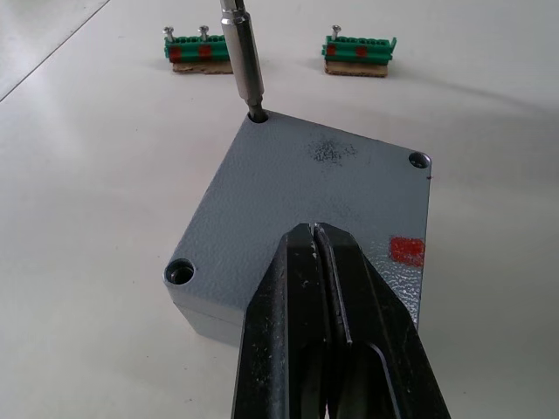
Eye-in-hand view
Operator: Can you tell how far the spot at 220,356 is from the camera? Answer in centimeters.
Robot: 13.6 centimeters
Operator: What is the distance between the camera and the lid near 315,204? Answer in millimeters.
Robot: 116 millimeters
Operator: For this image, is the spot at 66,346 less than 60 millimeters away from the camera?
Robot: No
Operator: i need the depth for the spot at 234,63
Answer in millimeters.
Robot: 104 millimeters
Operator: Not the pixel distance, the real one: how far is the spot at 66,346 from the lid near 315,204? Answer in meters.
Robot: 0.113 meters
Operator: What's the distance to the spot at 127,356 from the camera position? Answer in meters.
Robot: 0.134 meters
